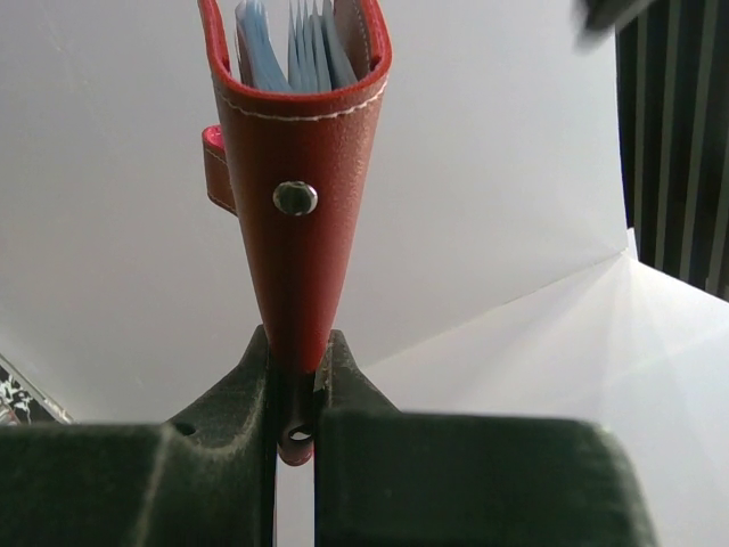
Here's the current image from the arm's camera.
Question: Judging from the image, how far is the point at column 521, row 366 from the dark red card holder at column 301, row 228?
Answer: ~30.0 in

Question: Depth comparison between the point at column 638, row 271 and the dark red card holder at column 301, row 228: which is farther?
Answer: The point at column 638, row 271

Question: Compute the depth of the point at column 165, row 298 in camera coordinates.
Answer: ~27.4 in

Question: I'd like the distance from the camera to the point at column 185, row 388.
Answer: ~30.9 in

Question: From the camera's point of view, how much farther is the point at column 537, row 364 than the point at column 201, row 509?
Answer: ~28.9 in

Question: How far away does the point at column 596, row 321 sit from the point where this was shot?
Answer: ~32.0 in

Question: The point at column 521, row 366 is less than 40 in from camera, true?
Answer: Yes

